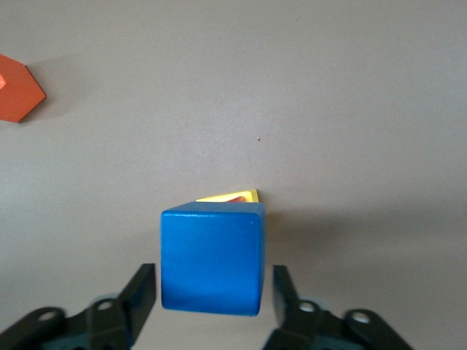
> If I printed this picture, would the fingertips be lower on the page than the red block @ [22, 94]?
yes
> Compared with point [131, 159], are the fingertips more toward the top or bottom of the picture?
bottom
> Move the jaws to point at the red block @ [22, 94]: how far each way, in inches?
8 left, then 5 up
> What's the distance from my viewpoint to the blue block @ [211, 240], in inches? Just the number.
5
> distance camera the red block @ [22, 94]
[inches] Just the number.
11
